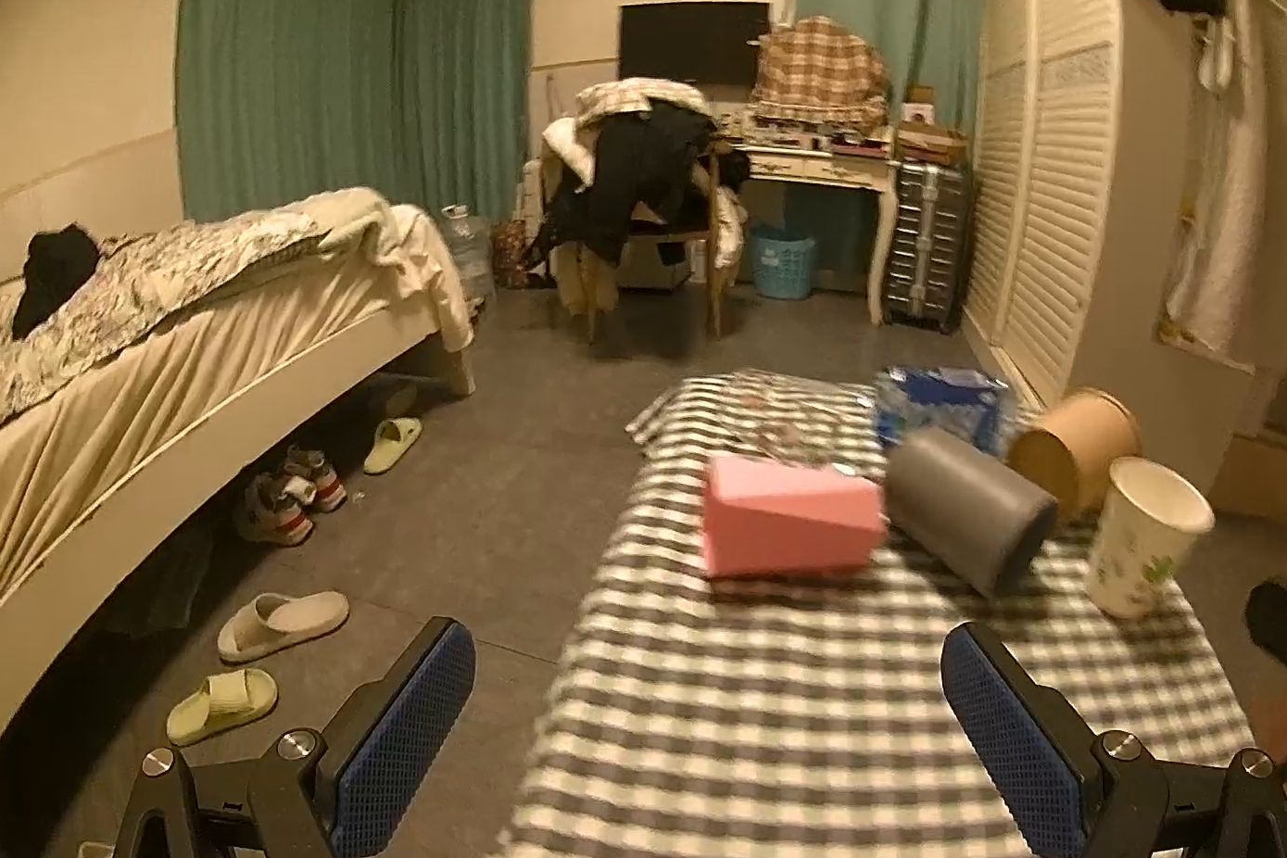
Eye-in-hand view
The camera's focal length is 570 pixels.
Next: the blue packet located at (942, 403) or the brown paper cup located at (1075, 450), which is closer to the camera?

the brown paper cup

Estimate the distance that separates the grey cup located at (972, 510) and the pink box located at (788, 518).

I get 10.3 cm.

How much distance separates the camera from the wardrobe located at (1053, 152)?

Roughly 132.3 cm.

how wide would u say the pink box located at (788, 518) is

The pink box located at (788, 518): about 6.1 cm.

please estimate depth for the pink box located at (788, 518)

I'd estimate 29.6 cm.

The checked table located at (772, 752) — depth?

Close to 22.8 cm.

